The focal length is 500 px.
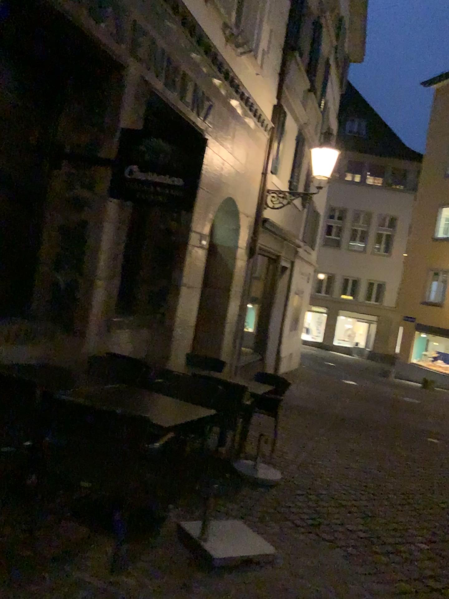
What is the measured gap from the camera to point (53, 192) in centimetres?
443

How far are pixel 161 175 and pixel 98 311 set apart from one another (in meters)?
1.36

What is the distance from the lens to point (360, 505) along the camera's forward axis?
3.97 m

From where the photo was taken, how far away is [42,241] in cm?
442

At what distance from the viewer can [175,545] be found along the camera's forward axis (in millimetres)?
2783

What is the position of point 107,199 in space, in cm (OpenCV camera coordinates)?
(-105, -85, 446)

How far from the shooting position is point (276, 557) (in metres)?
2.86

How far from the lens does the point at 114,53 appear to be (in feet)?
13.4

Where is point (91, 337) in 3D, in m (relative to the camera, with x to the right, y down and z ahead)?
(-1.19, 0.40, 4.45)

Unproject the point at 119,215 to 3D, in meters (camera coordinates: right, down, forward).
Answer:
(-0.98, -0.73, 4.66)

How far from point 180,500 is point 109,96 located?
11.0 feet

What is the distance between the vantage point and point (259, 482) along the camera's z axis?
4.15 metres

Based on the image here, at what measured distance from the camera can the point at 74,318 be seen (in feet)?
14.6

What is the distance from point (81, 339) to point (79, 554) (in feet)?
7.19

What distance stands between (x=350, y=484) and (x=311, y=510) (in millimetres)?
932

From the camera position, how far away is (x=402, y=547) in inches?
129
